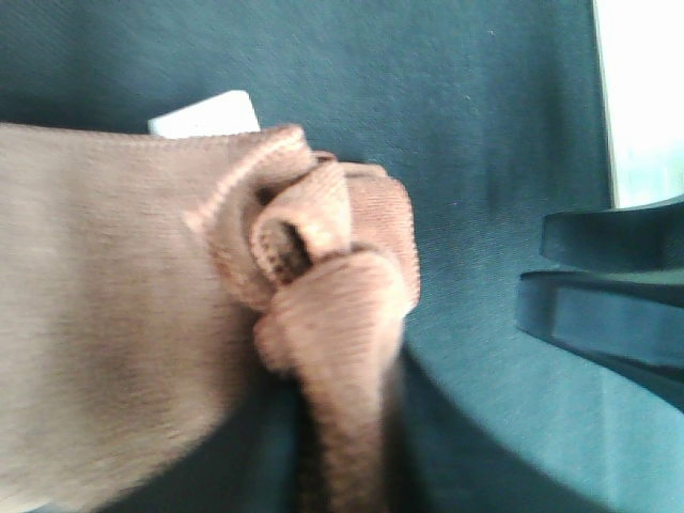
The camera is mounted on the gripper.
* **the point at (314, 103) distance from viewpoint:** 225 millimetres
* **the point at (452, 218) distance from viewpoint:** 278 millimetres
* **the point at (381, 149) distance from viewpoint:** 247 millimetres
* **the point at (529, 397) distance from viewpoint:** 321 millimetres
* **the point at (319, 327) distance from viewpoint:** 84 millimetres
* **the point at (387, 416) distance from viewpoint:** 81 millimetres
